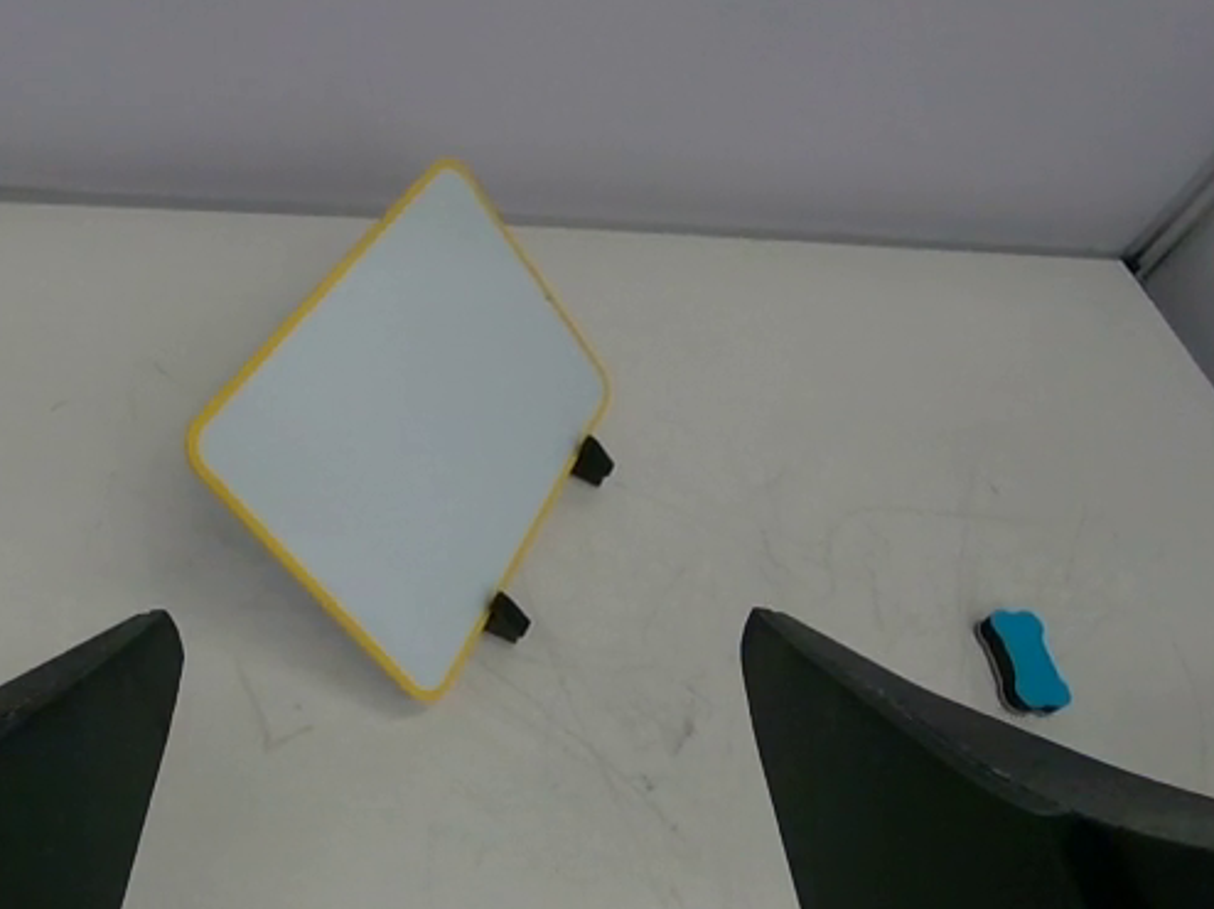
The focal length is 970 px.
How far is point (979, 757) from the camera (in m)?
0.087
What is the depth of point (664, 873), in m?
0.545
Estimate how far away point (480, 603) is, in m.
0.596
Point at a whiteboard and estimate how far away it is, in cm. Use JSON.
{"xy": [396, 443], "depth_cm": 56.7}
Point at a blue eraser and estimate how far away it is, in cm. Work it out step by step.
Position in the image: (1030, 681)
Edges: (1000, 609), (1043, 714)
Apparent size = sqrt((1043 - 1000)^2 + (714 - 609)^2) = 113 px
Actual size ≈ 7.5 cm
Distance = focal length * actual size / apparent size = 970 * 7.5 / 113 = 64.4 cm
